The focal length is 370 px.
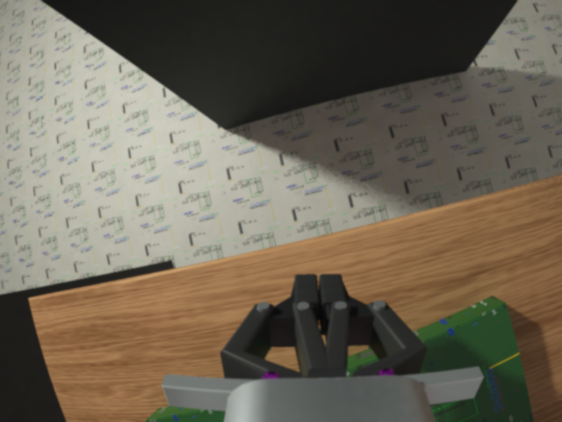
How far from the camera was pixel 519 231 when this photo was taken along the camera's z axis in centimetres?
19.6

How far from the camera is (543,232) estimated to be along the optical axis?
0.631 feet

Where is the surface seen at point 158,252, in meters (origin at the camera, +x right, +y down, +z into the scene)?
(-0.381, 0.129, 1.099)

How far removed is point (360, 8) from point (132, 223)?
91.8 centimetres

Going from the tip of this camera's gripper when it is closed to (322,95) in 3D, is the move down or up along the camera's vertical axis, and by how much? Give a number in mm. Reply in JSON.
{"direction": "up", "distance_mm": 347}

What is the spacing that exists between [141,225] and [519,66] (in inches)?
50.78

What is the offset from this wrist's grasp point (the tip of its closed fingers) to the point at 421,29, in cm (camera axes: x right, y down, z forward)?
(27.1, -40.9, 49.5)

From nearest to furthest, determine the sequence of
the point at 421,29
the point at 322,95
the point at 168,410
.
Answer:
1. the point at 168,410
2. the point at 421,29
3. the point at 322,95

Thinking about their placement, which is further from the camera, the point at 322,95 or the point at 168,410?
the point at 322,95

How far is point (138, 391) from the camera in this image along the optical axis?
0.239m

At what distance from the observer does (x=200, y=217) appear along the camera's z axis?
107.6 centimetres

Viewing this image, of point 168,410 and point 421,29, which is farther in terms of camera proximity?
point 421,29

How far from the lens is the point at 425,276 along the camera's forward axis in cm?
20.6

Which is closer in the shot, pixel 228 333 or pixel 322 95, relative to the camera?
pixel 228 333

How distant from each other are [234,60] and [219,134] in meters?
0.431

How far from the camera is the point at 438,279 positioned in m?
0.205

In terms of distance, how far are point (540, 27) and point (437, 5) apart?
688mm

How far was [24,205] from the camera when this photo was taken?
121.9 centimetres

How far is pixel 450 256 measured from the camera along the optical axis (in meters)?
0.204

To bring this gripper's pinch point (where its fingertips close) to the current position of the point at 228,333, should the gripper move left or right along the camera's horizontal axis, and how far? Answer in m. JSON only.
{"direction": "left", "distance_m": 0.050}

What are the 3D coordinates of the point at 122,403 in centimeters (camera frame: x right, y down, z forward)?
(-12.4, 14.9, 24.1)

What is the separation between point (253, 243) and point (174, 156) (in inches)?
14.44

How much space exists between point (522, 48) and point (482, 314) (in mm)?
1129

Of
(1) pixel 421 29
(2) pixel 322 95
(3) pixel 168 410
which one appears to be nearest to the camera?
(3) pixel 168 410

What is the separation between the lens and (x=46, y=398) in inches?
18.99

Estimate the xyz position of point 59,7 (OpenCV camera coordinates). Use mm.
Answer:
(-287, -260, 364)

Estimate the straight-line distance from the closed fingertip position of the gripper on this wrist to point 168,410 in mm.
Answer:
155
